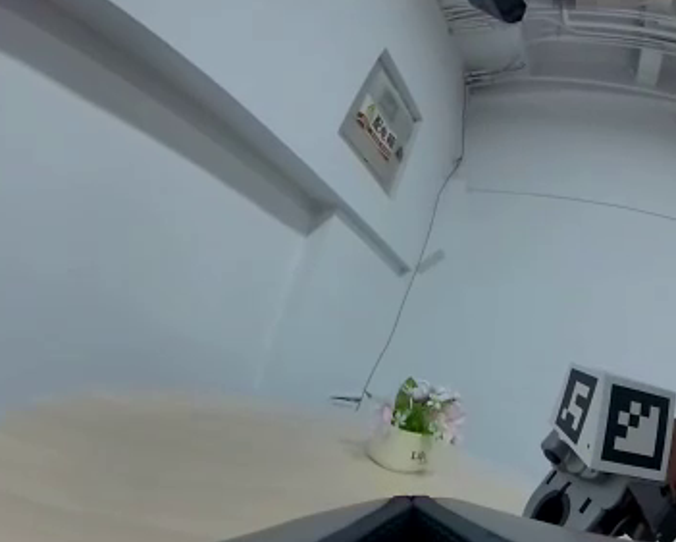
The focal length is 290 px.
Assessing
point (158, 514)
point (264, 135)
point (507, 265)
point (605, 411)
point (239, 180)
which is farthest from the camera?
point (507, 265)

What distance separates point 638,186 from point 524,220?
76.9 centimetres

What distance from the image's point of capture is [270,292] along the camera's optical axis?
121.4 centimetres

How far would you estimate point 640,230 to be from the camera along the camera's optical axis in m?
1.134

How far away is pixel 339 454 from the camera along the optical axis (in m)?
0.489

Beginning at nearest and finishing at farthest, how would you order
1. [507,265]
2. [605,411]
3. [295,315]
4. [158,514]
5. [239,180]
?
[605,411], [158,514], [239,180], [295,315], [507,265]

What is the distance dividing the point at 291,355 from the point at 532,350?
1.214 m

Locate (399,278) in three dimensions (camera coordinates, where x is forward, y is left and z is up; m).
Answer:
(1.798, -0.377, -0.041)

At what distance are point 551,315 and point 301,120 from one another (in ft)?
4.796

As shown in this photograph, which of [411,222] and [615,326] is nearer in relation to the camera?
[615,326]

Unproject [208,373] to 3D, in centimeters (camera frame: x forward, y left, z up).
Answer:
(101.6, 48.5, -35.0)

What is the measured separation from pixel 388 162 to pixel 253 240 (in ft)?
2.637

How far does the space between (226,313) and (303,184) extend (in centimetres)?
57.8

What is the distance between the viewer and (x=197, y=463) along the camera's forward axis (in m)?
0.329

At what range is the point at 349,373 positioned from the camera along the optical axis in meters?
1.501

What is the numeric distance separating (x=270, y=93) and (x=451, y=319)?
54.49 inches

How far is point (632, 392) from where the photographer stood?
10.9cm

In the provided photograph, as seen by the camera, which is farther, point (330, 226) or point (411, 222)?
point (411, 222)

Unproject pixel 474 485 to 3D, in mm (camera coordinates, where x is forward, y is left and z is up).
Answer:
(450, -274, -439)

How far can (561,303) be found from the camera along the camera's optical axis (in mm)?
1263

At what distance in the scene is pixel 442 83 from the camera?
1.780 m

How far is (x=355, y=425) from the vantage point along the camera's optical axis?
73.0cm

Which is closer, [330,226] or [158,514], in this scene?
[158,514]
